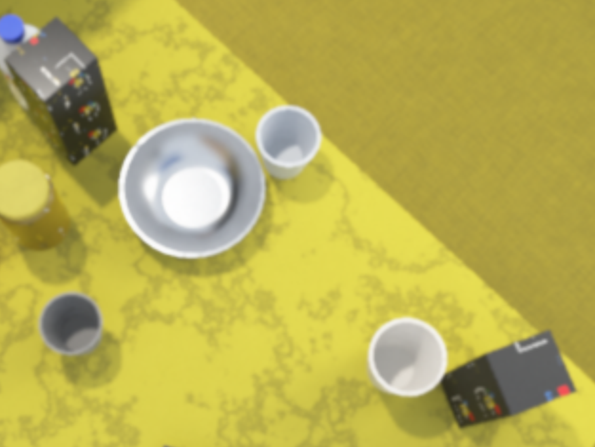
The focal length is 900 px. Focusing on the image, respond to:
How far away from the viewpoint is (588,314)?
1.790 m

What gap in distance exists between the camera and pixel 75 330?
1097 mm

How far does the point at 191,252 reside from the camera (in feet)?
3.625

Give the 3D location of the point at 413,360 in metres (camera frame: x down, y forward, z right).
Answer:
(0.170, 1.119, 0.142)

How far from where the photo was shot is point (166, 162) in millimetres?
1162

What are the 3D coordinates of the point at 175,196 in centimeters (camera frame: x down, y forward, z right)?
(-3.3, 115.7, -15.8)

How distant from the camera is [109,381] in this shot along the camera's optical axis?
108.7 centimetres

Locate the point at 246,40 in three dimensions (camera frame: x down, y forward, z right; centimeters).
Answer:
(-37.6, 189.5, -11.0)

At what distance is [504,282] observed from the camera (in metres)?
1.795

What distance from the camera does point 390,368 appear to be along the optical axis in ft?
3.667

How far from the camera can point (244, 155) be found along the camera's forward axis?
1.148 m

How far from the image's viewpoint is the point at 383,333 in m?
1.050
